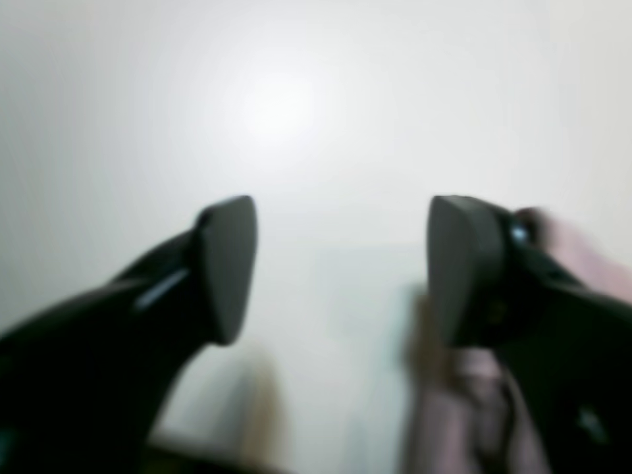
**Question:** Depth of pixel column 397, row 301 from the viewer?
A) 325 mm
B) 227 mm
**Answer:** B) 227 mm

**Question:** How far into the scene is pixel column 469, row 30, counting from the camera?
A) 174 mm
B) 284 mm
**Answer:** B) 284 mm

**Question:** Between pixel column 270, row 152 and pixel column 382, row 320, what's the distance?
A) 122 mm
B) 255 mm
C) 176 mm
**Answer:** A) 122 mm

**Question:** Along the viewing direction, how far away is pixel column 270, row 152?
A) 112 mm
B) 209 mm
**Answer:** B) 209 mm

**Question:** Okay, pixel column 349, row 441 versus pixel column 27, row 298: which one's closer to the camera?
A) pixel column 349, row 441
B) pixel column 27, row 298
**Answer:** B) pixel column 27, row 298

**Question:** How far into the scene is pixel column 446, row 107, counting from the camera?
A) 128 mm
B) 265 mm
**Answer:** B) 265 mm

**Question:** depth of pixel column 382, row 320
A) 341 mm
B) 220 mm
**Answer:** B) 220 mm

